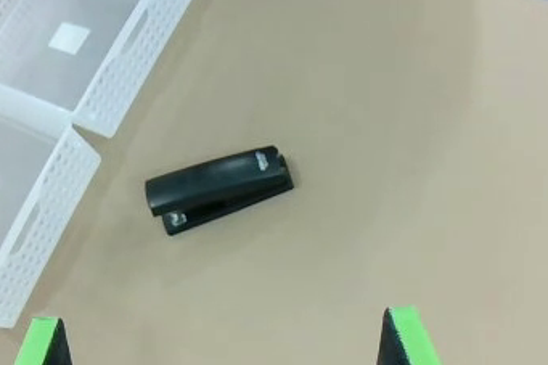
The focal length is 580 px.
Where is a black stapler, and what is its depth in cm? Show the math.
Location: (217, 188)
Endpoints: (152, 211), (286, 161)
Size in the image = √((286 − 152)² + (211 − 161)²) = 143 px
Real size ≈ 11.5 cm
Depth = focal length × real size ÷ size in the image = 580 × 11.5 ÷ 143 = 46.6 cm
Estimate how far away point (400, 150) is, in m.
0.464
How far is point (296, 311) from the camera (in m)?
0.446
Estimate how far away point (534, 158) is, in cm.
41.8
